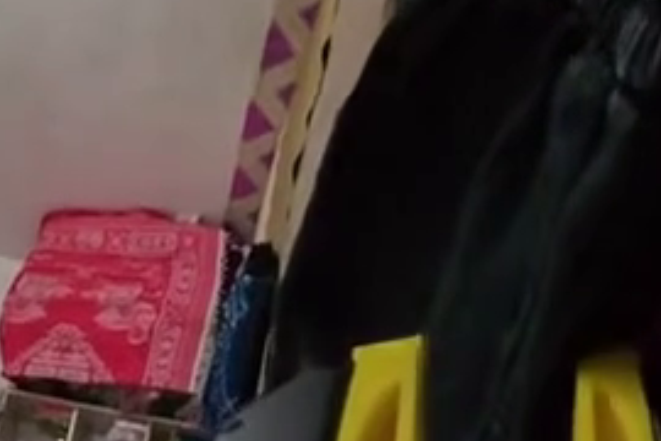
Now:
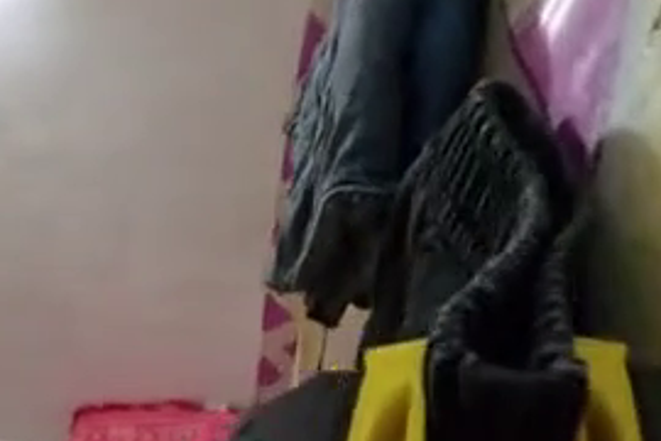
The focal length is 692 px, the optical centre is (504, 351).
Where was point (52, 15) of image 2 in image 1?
out of view
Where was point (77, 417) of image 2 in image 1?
[46, 221]
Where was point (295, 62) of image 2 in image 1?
out of view
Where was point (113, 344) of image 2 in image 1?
[93, 145]
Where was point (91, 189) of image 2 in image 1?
out of view
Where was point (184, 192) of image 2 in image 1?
out of view
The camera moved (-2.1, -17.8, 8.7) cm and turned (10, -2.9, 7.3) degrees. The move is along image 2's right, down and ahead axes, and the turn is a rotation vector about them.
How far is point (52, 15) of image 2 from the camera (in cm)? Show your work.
Same point in image 1: out of view, so can't triangulate
Depth: about 181.3 cm
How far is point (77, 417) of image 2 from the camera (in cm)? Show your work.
Same point in image 1: (46, 221)
Lens distortion: too large to triangulate
Depth: about 336.0 cm
